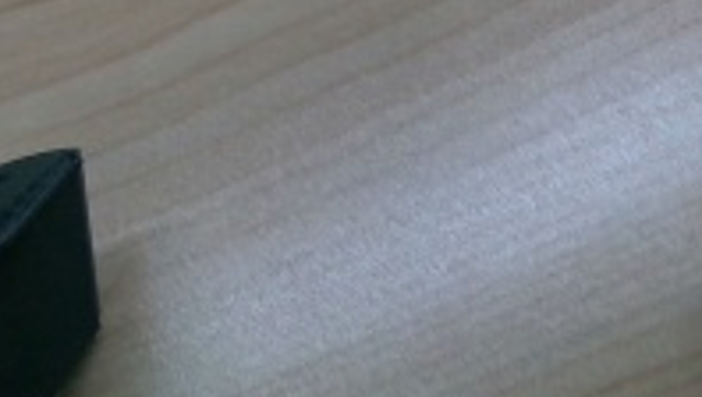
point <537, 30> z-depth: 12 cm
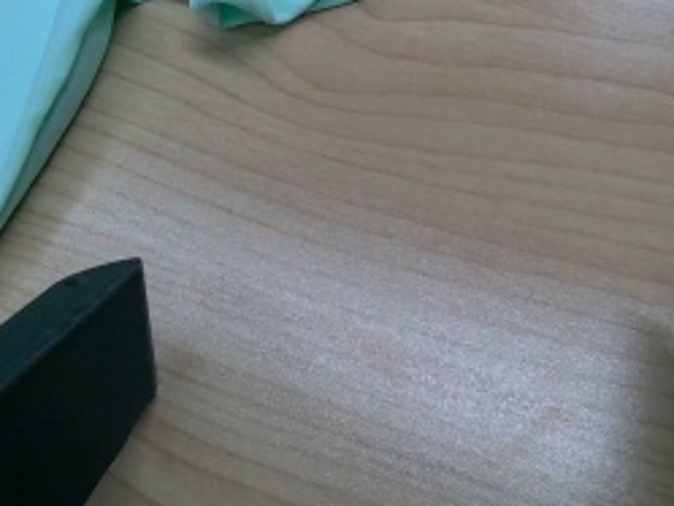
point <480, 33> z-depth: 13 cm
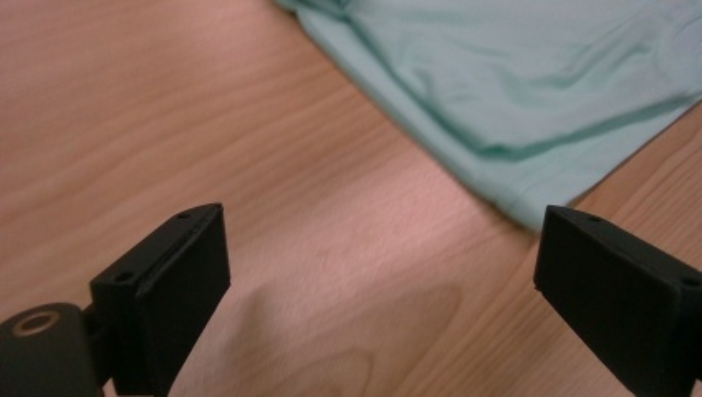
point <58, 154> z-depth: 15 cm
